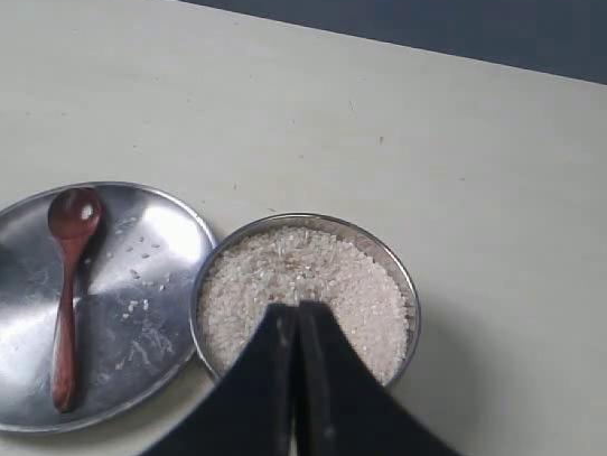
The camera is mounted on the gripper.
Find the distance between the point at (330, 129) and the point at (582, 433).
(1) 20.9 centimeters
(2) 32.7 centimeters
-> 2
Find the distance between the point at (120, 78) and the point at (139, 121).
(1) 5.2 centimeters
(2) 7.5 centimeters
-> 2
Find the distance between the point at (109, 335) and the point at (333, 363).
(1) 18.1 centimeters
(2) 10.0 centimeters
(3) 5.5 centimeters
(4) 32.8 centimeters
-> 4
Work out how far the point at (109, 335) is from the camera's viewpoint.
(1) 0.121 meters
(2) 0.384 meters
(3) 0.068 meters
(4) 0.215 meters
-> 2
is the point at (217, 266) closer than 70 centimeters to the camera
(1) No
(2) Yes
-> 2
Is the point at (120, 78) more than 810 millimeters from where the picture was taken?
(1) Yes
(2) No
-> 2
